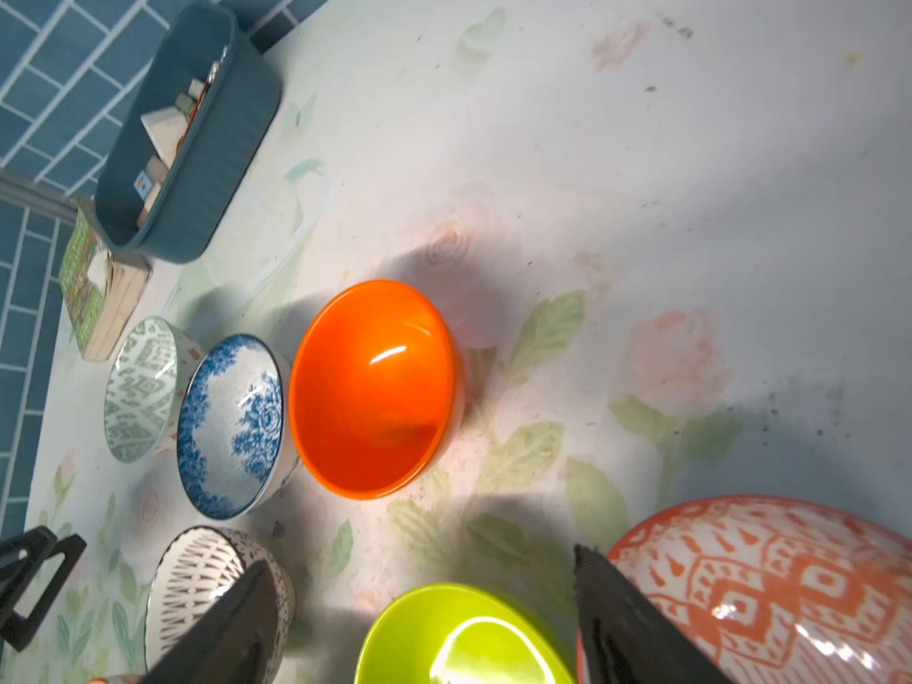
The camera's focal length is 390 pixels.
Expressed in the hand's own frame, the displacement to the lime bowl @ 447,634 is 16 mm right, 136 mm down and 63 mm forward.
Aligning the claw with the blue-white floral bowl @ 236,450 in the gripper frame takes 145 mm left and 116 mm down.
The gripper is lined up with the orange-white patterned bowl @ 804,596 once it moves 151 mm right and 59 mm down.
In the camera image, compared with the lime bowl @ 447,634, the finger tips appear higher.
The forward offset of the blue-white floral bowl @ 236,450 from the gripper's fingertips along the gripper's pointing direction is 180 mm.
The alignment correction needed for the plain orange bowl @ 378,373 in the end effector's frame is 27 mm left and 41 mm down.
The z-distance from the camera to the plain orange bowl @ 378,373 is 260 mm.
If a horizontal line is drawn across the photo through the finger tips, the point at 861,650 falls below it.
